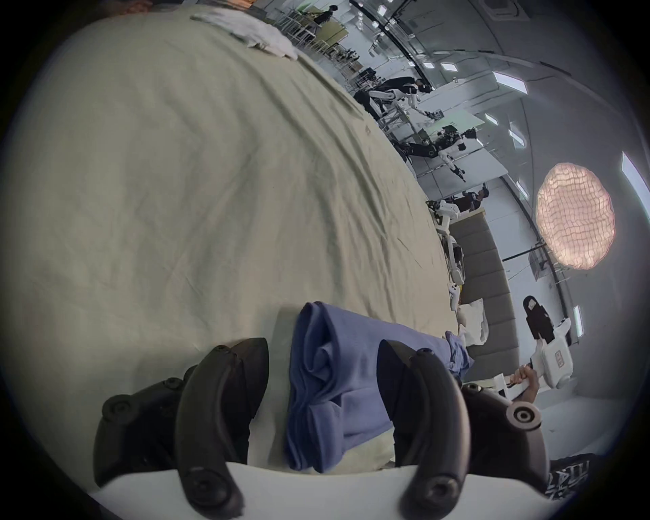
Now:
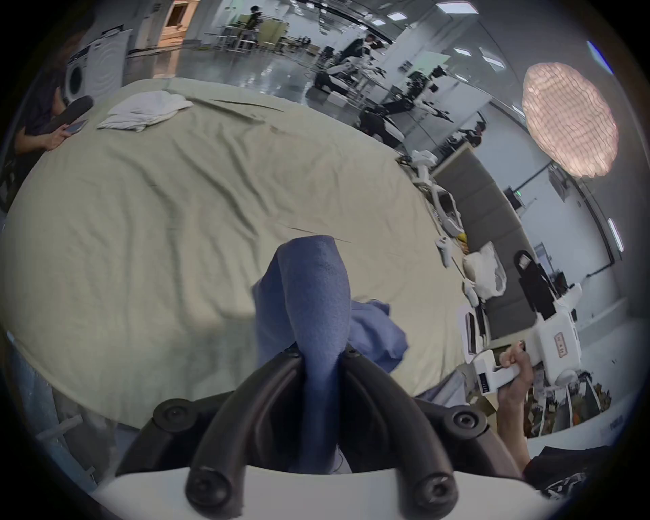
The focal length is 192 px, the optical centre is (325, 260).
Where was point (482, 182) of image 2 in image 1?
[486, 246]
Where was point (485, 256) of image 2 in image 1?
[475, 309]
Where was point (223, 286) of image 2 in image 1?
[370, 282]
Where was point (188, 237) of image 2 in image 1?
[334, 201]
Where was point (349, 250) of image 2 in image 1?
[422, 275]
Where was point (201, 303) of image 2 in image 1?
[355, 299]
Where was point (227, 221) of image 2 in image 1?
[363, 205]
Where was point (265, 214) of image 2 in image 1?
[385, 215]
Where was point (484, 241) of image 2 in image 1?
[477, 297]
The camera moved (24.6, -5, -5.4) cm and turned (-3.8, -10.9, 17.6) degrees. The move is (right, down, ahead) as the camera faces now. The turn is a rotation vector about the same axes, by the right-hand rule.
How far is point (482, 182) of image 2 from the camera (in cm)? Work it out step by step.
In image 1: (486, 246)
Lens distortion: too large to triangulate
Estimated depth ~ 80.2 cm
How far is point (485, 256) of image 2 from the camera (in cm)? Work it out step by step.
In image 1: (475, 309)
Lens distortion: too large to triangulate
Estimated depth ~ 73.2 cm
